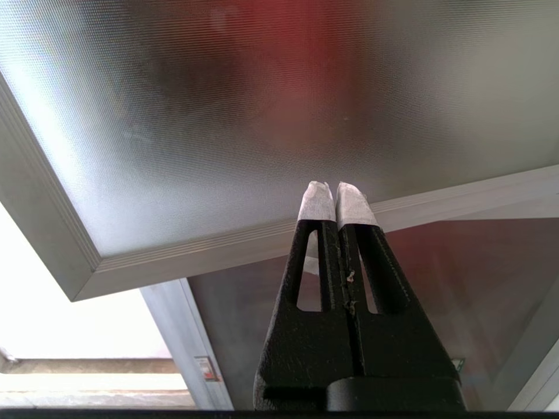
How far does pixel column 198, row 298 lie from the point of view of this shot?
0.534 m

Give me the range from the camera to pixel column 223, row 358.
0.631 m

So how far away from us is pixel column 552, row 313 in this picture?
0.517 m

